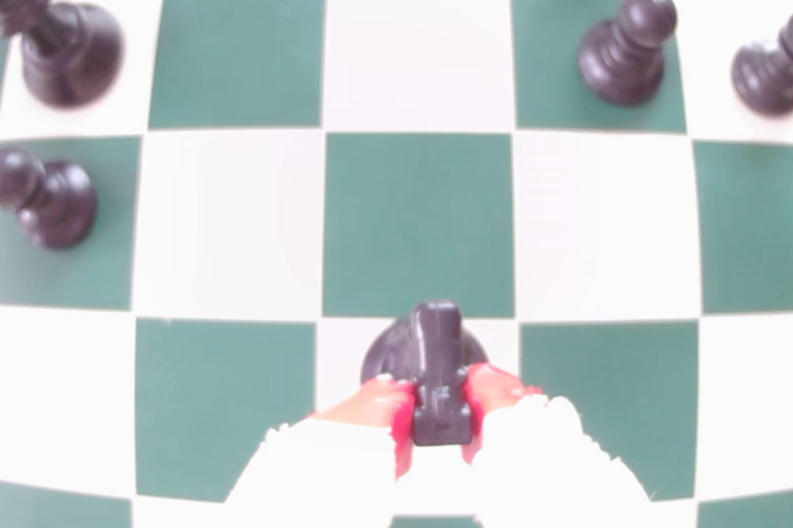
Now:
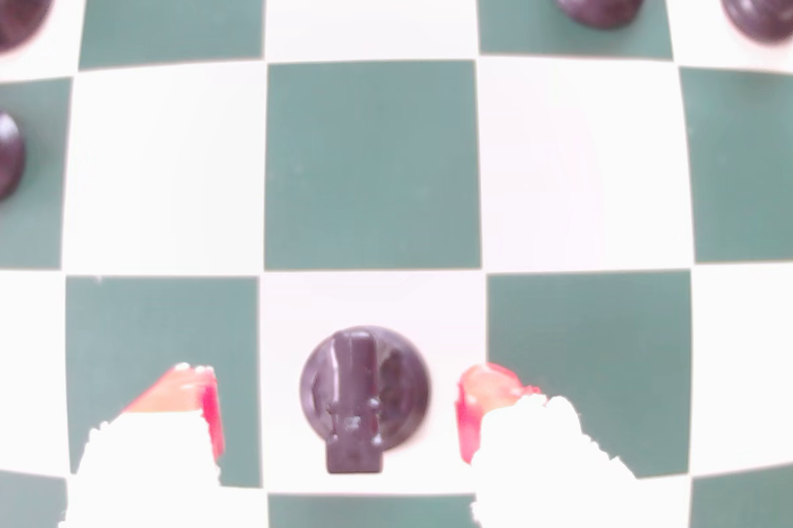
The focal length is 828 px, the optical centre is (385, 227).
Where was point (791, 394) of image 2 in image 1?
[785, 431]
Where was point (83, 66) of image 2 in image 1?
[152, 125]
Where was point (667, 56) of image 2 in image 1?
[682, 130]
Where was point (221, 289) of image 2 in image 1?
[280, 333]
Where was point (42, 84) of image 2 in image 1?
[113, 140]
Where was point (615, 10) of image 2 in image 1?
[637, 91]
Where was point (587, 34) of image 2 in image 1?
[611, 111]
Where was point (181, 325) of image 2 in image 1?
[244, 364]
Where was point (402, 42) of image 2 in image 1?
[447, 116]
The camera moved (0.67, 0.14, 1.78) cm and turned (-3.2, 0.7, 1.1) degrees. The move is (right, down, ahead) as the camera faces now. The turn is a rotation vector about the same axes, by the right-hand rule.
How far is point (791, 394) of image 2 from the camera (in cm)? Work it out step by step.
Match in image 1: (785, 431)
Lens distortion: too large to triangulate
Depth ≈ 13.3 cm
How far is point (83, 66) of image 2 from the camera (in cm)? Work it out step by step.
Match in image 1: (152, 125)
Lens distortion: too large to triangulate
Depth ≈ 14.5 cm
